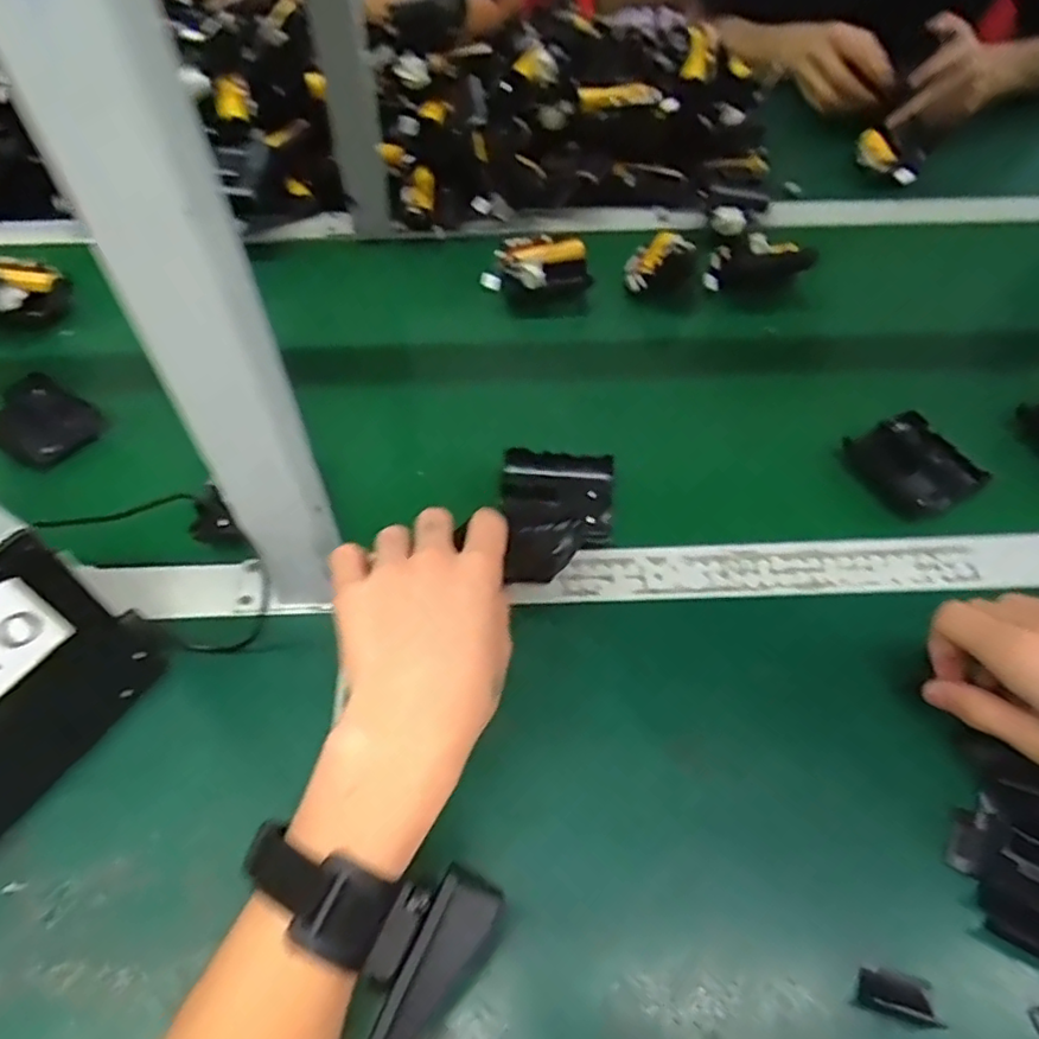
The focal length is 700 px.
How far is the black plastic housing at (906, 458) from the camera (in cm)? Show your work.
Opposite edges: (842, 443), (991, 478)
Actual span ≈ 11.3 cm
Span in pixels = √((991 − 842)² + (478 − 443)²) = 153 px
Depth = focal length × actual span / span in pixels = 700 × 11.3 / 153 = 51.7 cm
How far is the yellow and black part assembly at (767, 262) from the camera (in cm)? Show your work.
Opposite edges: (707, 262), (818, 257)
Actual span ≈ 10.2 cm
Span in pixels = √((818 − 707)² + (262 − 257)²) = 111 px
Depth = focal length × actual span / span in pixels = 700 × 10.2 / 111 = 64.3 cm
